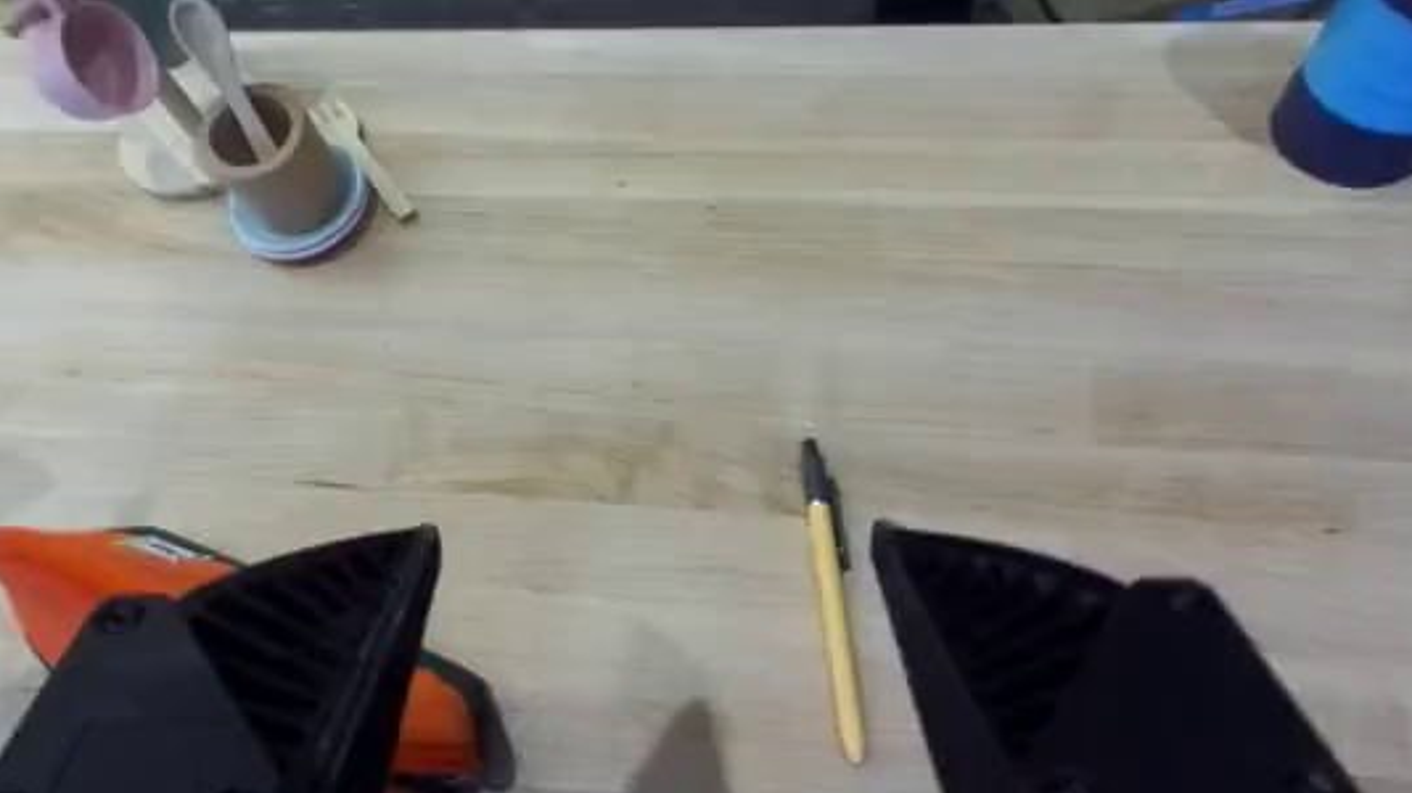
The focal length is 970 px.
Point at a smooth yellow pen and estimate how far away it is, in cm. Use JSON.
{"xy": [836, 633], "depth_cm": 41.2}
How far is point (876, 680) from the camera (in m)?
0.410
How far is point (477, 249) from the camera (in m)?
0.534
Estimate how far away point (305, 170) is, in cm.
50.6
